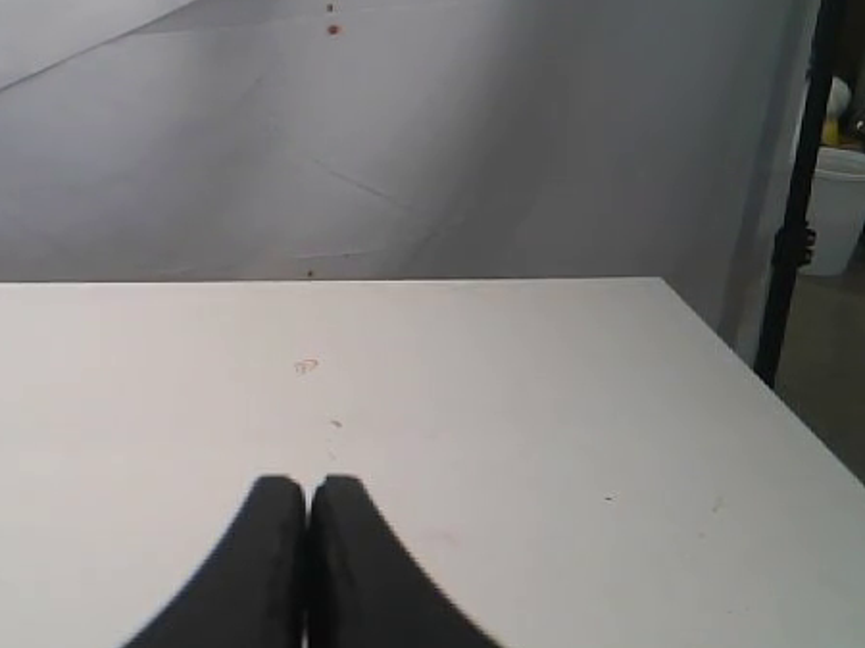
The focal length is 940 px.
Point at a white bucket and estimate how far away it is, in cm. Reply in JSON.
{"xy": [848, 175], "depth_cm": 261.8}
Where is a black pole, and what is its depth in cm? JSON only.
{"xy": [792, 243], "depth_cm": 95.5}
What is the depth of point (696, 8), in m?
0.923
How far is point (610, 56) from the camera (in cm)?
94.3
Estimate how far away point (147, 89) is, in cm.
92.9
